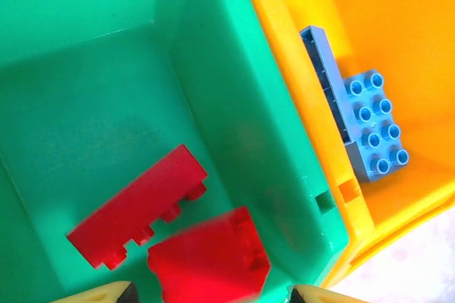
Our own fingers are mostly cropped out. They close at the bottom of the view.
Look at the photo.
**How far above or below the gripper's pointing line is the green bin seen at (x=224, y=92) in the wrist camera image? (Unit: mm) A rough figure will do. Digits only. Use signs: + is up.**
+52

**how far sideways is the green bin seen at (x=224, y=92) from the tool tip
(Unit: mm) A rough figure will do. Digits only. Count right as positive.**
+4

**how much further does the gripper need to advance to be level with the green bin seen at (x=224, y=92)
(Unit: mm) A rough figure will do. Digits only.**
58

